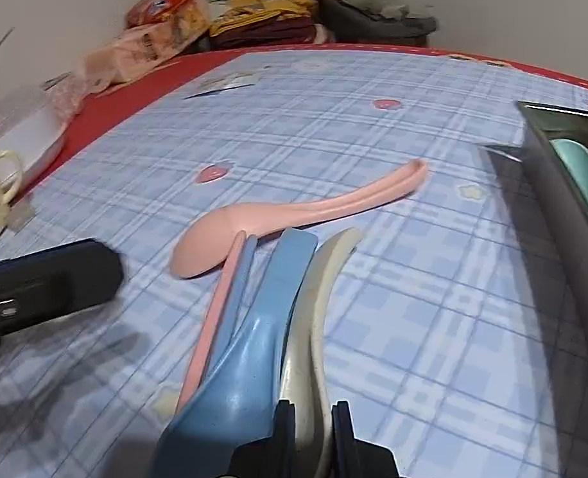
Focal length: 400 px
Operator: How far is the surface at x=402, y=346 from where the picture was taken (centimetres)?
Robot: Roughly 14.4 cm.
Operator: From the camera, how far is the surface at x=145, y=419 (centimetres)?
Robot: About 13.9 cm from the camera.
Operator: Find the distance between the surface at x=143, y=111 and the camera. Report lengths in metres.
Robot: The surface at x=143, y=111 sits about 0.467 m away.
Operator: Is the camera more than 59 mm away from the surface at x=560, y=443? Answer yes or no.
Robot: Yes.
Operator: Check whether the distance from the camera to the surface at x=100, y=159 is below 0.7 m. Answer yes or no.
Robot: Yes.
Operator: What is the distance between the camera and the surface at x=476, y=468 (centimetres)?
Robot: The camera is 10.1 cm from the surface at x=476, y=468.
